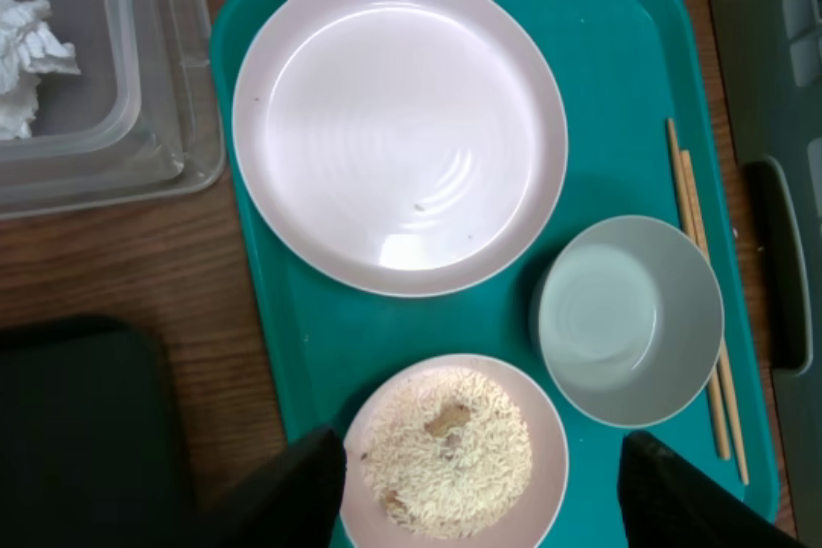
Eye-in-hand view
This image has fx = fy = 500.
**is the teal tray at <346, 334> on the gripper's right side
Yes or no?**
no

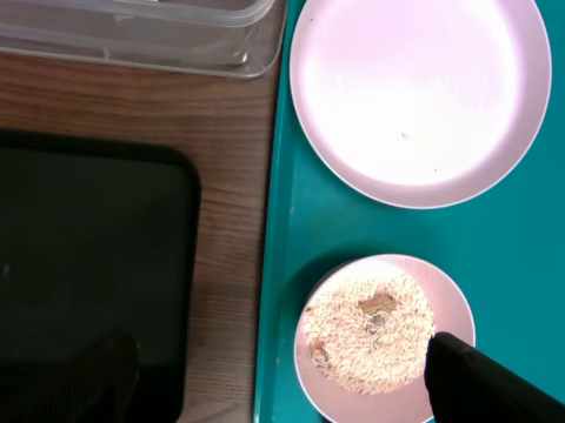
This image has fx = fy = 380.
**is the white plate at <421, 72> on the gripper's right side
Yes or no?**
yes

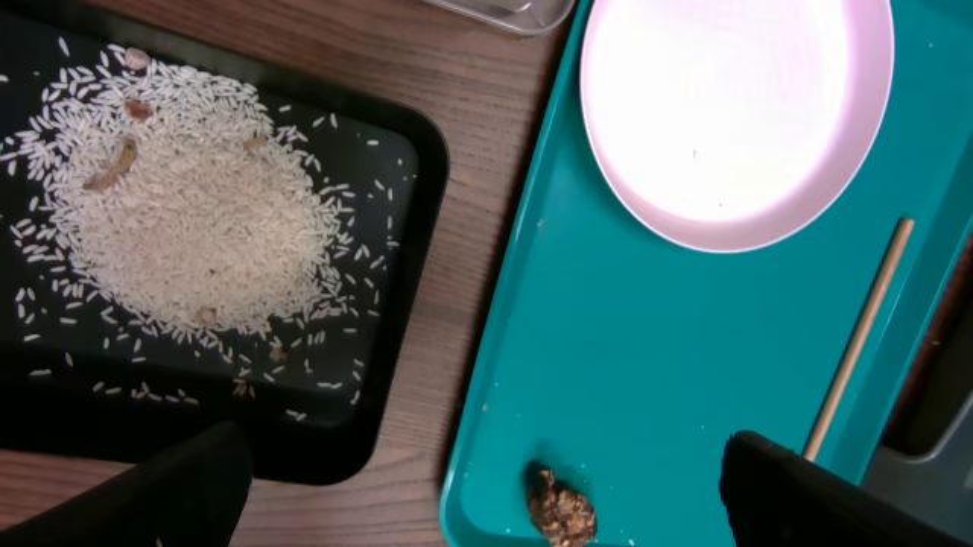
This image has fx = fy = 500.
**is the brown scrap at <102, 181> on the gripper's right side
Yes or no?**
no

